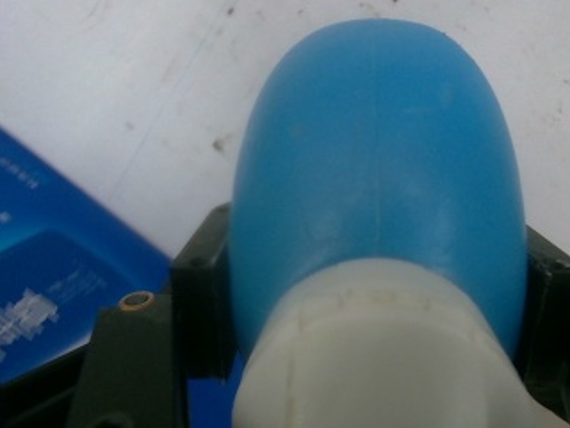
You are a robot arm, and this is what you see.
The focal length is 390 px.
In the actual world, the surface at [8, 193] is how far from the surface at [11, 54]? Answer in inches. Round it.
Close to 4 in.
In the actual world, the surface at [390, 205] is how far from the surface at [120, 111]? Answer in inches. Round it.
Close to 9 in.
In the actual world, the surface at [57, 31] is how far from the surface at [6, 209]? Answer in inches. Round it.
Close to 4 in.
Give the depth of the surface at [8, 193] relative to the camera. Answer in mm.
Roughly 226 mm.
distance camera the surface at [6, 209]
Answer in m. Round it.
Around 0.22 m.
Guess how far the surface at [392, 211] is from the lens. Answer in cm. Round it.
Depth: 7 cm.
